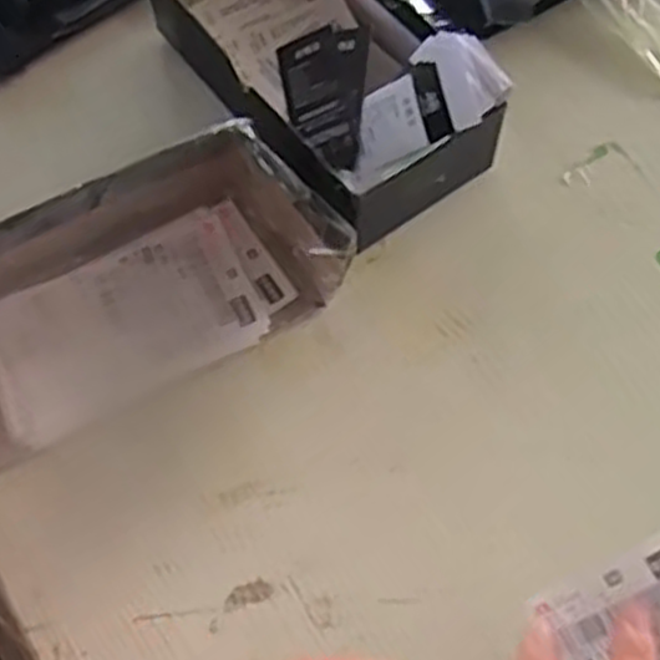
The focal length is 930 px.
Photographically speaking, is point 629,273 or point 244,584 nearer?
point 244,584

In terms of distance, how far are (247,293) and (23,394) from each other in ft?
0.42

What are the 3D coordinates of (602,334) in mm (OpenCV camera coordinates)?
(147, 2, 501)

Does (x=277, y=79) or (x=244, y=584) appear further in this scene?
(x=277, y=79)

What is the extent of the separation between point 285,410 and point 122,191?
14.7 cm

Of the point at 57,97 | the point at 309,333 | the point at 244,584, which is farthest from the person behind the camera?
the point at 57,97

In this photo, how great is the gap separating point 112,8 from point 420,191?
252 mm

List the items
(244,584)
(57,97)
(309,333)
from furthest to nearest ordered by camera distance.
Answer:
(57,97), (309,333), (244,584)

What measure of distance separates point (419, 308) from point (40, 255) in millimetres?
209

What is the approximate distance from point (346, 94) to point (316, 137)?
0.099 ft

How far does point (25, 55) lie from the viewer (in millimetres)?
596

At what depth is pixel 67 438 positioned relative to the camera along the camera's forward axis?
487 millimetres

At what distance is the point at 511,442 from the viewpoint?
1.575 feet

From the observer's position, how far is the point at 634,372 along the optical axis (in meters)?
0.49

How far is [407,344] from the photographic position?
0.50 m

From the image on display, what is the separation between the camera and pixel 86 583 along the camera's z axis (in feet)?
1.50

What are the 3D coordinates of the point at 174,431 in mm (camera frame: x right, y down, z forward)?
(-81, 53, 486)

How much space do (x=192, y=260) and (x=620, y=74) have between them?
28.8 cm

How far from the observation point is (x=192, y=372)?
0.49m

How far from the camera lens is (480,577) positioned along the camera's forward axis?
44.6cm

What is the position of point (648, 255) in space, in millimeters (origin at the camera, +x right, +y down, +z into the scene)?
(178, -42, 516)

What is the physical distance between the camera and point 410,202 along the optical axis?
517 millimetres

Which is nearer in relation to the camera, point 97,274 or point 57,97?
point 97,274
